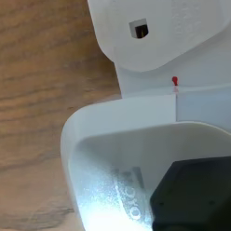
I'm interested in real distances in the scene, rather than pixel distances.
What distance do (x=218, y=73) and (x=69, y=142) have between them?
0.053 meters

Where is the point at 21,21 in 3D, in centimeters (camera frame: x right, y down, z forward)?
(-4.6, -4.7, 15.0)

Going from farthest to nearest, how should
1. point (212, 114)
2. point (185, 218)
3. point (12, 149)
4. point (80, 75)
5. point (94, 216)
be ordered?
point (12, 149) > point (80, 75) > point (94, 216) > point (212, 114) > point (185, 218)

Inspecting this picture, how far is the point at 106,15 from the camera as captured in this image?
0.104m

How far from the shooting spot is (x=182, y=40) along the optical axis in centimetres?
9.8

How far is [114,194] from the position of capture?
8.9 cm

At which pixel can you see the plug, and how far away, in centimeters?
(202, 147), 7.5 centimeters

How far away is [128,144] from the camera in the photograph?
8.2 centimetres

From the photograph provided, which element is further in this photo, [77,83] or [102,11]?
[77,83]

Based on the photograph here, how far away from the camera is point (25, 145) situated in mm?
166

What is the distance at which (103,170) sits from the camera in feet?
0.286

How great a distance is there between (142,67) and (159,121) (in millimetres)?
33

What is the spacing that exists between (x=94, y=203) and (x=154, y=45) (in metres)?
0.055

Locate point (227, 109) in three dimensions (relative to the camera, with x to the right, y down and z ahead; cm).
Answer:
(2.8, -0.2, 7.5)

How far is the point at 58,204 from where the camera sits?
16.7 cm

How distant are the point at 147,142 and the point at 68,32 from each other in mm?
85

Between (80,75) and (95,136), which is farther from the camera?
(80,75)

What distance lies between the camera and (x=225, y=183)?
0.058 meters
